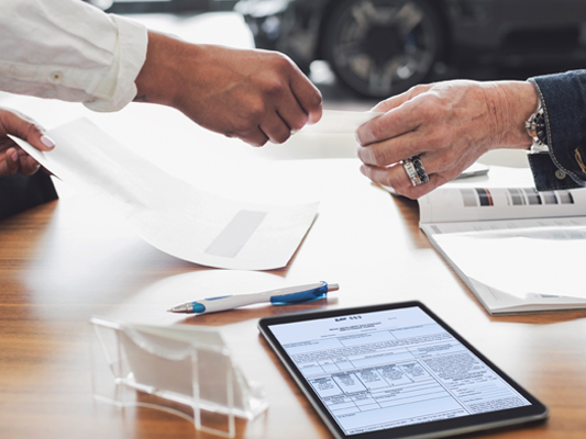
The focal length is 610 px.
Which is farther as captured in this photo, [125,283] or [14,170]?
[14,170]

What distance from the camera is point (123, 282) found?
31.6 inches

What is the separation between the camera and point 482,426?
47 cm

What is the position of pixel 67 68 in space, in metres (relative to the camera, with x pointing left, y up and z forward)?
(0.29, 0.19, 0.79)

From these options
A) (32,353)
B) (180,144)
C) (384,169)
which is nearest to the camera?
(32,353)

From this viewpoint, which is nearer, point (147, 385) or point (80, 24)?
point (147, 385)

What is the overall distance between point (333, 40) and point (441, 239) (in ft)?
9.09

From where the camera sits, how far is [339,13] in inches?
135

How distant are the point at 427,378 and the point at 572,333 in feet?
0.65

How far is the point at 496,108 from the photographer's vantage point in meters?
0.93

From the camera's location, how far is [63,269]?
0.86 metres

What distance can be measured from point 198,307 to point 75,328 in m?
0.13

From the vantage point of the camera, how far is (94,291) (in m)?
0.78

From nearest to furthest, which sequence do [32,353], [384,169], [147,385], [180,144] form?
[147,385] < [32,353] < [384,169] < [180,144]

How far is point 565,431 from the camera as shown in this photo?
0.47m

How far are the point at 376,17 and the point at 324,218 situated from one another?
8.64ft

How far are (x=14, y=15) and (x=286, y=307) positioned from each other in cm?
47

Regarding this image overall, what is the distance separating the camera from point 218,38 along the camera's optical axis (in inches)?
205

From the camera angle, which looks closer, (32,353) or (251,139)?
(32,353)

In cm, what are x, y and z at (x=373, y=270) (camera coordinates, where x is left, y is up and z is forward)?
(-11, -7, 81)

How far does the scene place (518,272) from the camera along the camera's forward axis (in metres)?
0.78

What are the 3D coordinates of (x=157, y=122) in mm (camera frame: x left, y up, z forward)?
(508, 366, 2333)

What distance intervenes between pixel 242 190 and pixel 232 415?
0.77 metres
